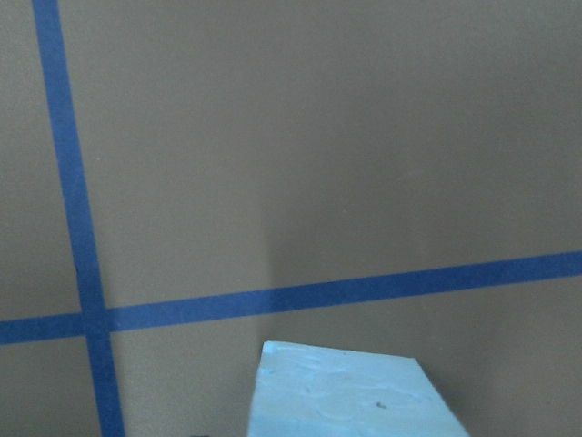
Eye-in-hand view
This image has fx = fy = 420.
How far off is the point at 304,421 from whoever took this picture?
a. 2.3 inches
b. 4.6 inches
c. 6.5 inches
d. 3.3 inches
b.

Quick one: depth of the point at 38,207?
a. 11.1 inches
b. 6.7 inches
c. 2.4 inches
d. 4.0 inches
b.

Please tell me the depth of the point at 102,224 as seen from the camera.
a. 1.8 inches
b. 6.7 inches
c. 0.9 inches
d. 3.4 inches
b.

